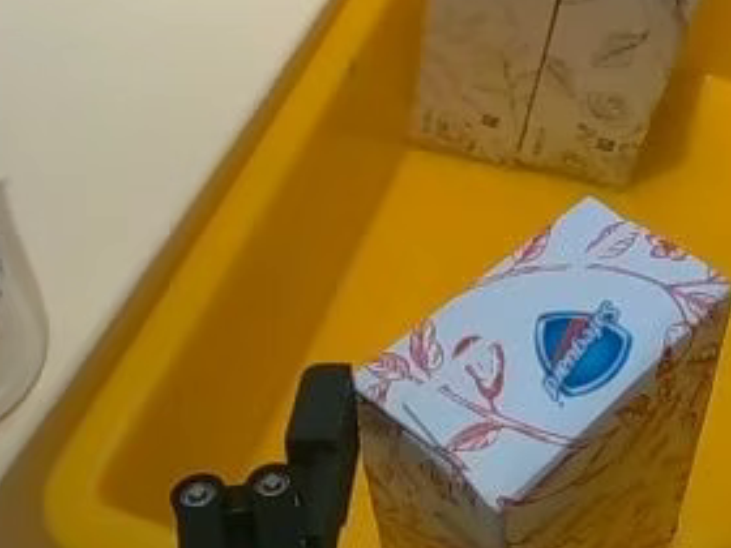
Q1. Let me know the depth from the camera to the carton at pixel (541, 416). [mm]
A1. About 171mm.

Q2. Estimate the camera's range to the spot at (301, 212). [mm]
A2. Roughly 259mm.

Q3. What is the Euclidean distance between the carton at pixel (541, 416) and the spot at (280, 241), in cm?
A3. Just about 10.0cm.

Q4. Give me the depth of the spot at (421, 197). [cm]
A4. Around 32.1cm.

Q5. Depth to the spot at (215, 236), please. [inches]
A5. Close to 9.2in.

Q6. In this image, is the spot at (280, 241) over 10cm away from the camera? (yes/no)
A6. yes

